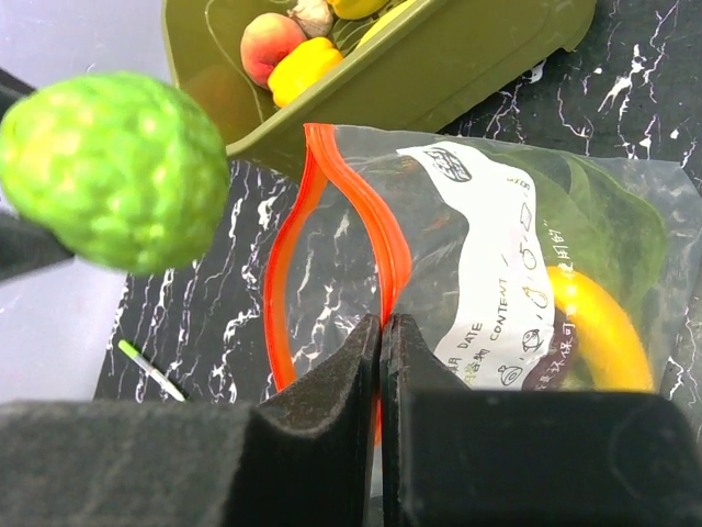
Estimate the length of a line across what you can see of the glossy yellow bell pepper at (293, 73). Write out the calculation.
Physical size ≈ 7.8 cm
Edge pixels: (271, 92), (331, 44)
Apparent size = √((331 - 271)² + (92 - 44)²) = 77 px
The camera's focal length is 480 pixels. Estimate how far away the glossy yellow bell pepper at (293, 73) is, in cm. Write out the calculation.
Distance from the camera = focal length × physical size / apparent size = 480 × 7.8 / 77 = 48.6 cm
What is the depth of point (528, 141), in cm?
43.5
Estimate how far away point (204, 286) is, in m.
0.612
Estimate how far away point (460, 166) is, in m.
0.191
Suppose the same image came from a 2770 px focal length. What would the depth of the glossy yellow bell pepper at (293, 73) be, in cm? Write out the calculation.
Distance from the camera = focal length × physical size / apparent size = 2770 × 7.8 / 77 = 280.6 cm
